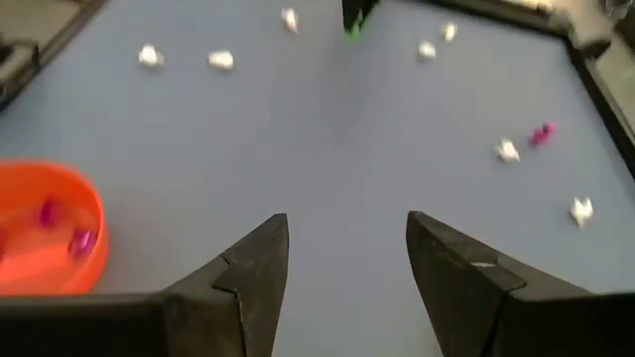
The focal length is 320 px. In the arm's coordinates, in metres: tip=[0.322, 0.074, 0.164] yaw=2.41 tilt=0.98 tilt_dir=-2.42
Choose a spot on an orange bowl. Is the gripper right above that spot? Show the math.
Orange bowl: at (54, 234)
Where the gripper would land: (291, 326)
Error right in the picture ≈ -0.187 m
Error up in the picture ≈ 0.058 m
Picture right, in the arm's axes = (cos(yaw), sin(yaw)) = (cos(2.41), sin(2.41)) = (-0.744, 0.668)
Picture up, in the arm's axes = (-sin(yaw), cos(yaw)) = (-0.668, -0.744)
Move = error right * picture right + error up * picture up = -0.187 * (-0.744, 0.668) + 0.058 * (-0.668, -0.744) = (0.100, -0.168) m
Goal = tip + move = (0.322, 0.074) + (0.100, -0.168) = (0.422, -0.094) m
Distance to move = sqrt(0.100^2 + (-0.168)^2) = 0.196 m
Lined up (within 0.02 m)? 0.196 >= 0.02, so no
